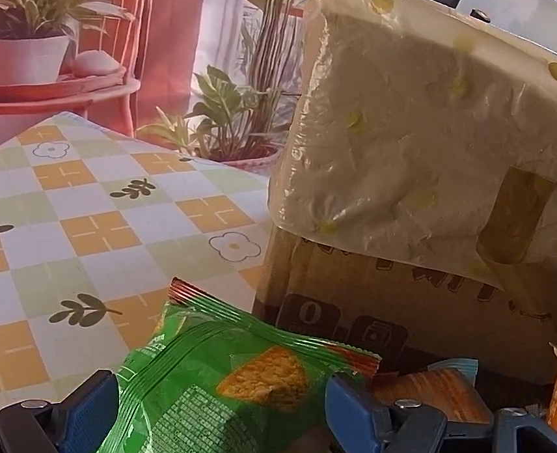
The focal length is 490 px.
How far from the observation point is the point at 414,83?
21.5 cm

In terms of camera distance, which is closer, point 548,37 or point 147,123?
point 147,123

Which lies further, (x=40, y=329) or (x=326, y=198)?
(x=40, y=329)

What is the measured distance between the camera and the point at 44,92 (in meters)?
0.750

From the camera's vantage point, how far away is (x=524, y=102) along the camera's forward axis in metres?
0.204

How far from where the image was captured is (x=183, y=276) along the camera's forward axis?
0.363 m

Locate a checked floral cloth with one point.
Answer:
(2, 249)

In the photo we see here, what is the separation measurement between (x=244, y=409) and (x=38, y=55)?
740 mm

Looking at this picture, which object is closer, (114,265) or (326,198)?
(326,198)

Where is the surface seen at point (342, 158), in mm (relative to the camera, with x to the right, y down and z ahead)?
(32, -34, 241)

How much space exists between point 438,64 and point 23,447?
214 millimetres

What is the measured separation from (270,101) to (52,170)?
69.7cm

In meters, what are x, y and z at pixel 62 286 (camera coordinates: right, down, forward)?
(-0.153, 0.042, 0.323)

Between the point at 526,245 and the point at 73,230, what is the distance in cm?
33.6

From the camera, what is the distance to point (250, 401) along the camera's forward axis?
192 millimetres

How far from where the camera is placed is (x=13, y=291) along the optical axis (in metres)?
0.307

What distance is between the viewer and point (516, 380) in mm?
287

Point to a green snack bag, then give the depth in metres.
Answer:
[210, 412], 0.185 metres

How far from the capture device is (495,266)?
0.799 feet
